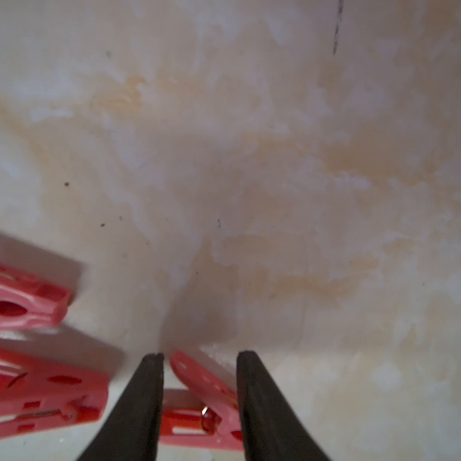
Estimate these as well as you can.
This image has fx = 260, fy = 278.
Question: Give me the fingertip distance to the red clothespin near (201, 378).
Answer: around 1.0 centimetres

